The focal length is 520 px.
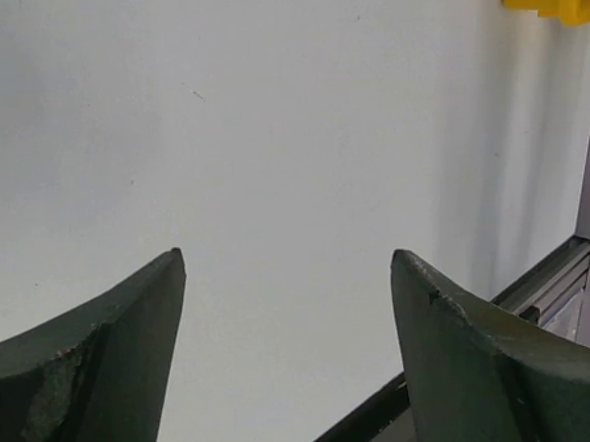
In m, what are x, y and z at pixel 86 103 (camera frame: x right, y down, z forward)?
(-0.083, -0.047, 0.201)

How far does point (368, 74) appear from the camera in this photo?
0.320 metres

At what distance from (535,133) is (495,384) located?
0.524 metres

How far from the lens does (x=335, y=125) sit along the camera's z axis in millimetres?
310

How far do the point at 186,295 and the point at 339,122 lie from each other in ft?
0.447

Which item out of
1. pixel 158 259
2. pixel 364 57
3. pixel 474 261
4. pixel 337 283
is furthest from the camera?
pixel 474 261

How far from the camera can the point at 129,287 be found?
0.373 ft

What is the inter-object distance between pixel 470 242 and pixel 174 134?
0.342 m

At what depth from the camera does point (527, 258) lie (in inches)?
24.02

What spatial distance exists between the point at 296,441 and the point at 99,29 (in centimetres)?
29.1

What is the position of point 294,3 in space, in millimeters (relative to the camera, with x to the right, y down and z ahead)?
(-1, -114, 264)

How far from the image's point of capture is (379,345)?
16.12 inches

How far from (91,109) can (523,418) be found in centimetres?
18.8

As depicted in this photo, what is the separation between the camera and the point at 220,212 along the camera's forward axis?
0.864ft

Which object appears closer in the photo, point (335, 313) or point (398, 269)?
point (398, 269)

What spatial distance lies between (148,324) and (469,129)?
14.87 inches

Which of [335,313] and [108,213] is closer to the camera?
[108,213]

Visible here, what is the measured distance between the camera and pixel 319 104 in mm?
296

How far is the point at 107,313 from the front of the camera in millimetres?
98

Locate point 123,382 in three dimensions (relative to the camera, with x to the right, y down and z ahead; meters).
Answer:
(-0.033, 0.030, 0.098)

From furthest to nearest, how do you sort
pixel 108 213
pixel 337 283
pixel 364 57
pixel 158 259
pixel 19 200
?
pixel 337 283
pixel 364 57
pixel 108 213
pixel 19 200
pixel 158 259

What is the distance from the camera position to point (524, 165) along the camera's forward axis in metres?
0.536

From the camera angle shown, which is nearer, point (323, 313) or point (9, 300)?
point (9, 300)
